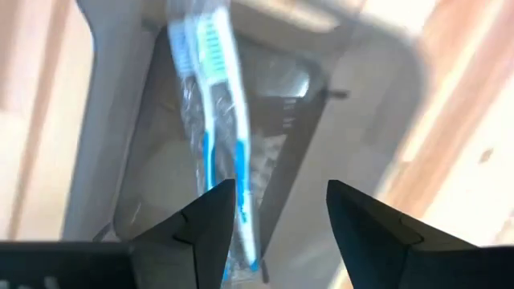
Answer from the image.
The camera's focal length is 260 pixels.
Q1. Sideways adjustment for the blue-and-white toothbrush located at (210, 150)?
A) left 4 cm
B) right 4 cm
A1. A)

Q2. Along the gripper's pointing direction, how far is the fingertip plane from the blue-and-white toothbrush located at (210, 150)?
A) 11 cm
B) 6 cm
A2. B)

